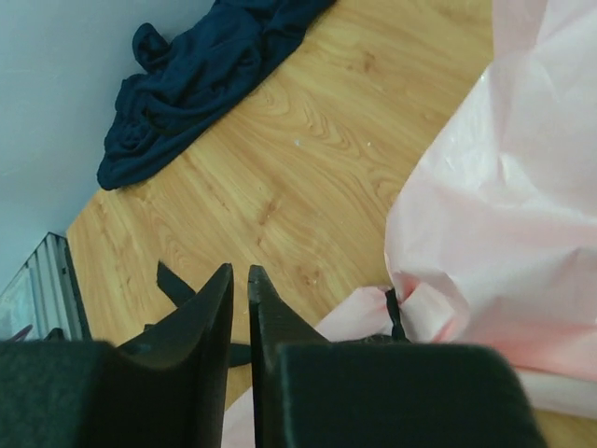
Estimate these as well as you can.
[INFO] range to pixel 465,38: 35.9 cm
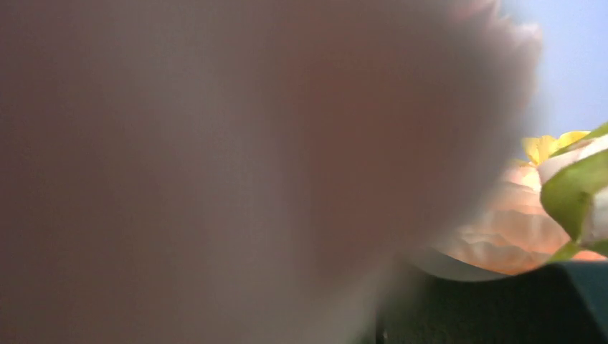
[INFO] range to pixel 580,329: 3.1 cm
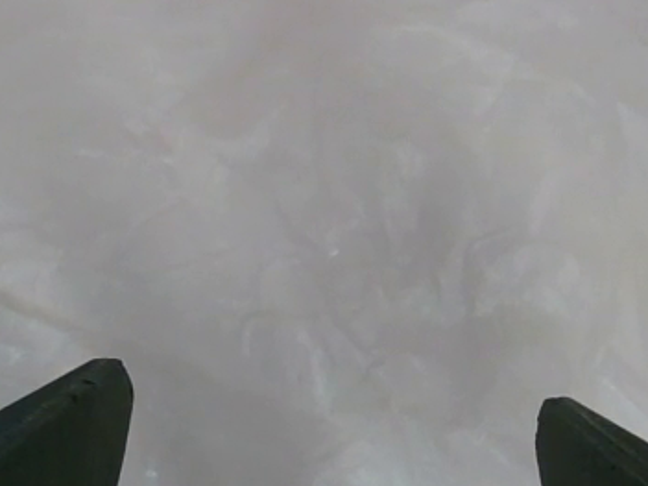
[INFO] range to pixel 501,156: 27.2 cm
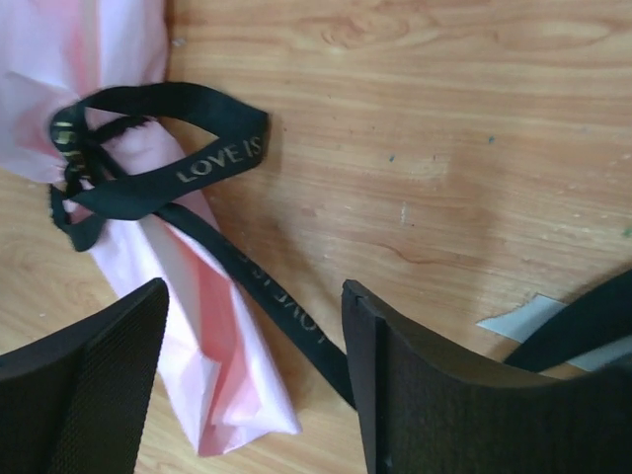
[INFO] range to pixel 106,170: 24.4 cm
